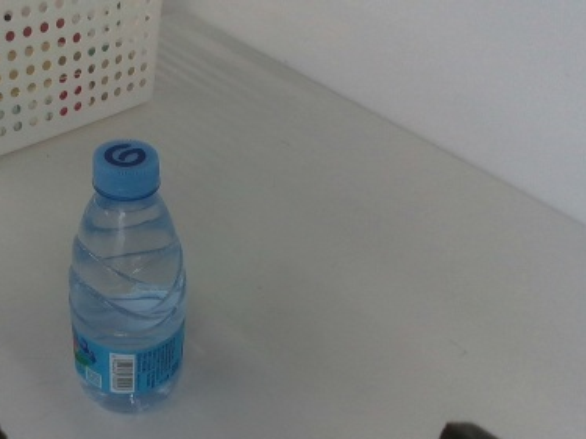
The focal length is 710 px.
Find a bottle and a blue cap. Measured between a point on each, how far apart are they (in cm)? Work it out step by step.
Bottle: pixel (128, 274), depth ≈ 34.7 cm
Blue cap: pixel (124, 161), depth ≈ 32.6 cm
Offset across the image ≈ 5.2 cm
Depth offset = 34.7 − 32.6 = 2.1 cm
Straight-line distance = √(offset across the image² + depth offset²) = √(5.2² + 2.1²) = 5.6 cm
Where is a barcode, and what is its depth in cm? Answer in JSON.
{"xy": [121, 361], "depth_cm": 37.9}
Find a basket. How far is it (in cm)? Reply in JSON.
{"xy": [10, 69], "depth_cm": 55.9}
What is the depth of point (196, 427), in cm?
41.8
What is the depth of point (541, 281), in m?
0.531
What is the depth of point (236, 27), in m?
0.793
